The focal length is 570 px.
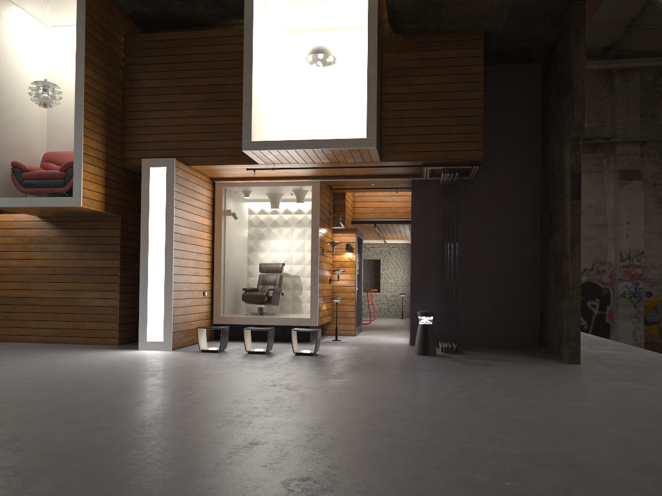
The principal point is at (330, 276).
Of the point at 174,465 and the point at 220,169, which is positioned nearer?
the point at 174,465

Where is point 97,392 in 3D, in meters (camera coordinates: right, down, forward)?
(-2.27, 1.13, 5.57)

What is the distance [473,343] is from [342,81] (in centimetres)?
521

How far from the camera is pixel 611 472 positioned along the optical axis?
10.9ft

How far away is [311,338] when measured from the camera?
10845mm

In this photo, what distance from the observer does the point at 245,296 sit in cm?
1144

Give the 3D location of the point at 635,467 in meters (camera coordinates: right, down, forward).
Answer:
(1.82, 1.14, 3.43)

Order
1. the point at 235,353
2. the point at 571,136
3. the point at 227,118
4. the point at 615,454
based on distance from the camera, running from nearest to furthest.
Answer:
the point at 615,454 → the point at 571,136 → the point at 235,353 → the point at 227,118

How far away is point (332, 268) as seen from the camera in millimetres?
12265

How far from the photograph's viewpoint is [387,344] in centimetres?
1055

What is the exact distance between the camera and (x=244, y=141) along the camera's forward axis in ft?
28.0

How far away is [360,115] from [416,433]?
7.05 metres

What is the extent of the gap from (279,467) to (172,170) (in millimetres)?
6849

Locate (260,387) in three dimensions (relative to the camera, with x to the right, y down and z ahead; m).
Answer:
(-0.73, 1.15, 5.96)

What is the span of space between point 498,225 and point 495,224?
46 mm

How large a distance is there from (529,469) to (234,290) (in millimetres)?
8909

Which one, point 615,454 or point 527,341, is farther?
point 527,341

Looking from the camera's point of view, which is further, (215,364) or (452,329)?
(452,329)

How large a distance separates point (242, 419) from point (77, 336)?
6.51 metres

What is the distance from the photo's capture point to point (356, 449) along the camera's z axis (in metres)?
3.72

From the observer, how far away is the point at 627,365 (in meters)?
7.99

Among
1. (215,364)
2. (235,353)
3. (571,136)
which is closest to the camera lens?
(215,364)

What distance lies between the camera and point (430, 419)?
460cm
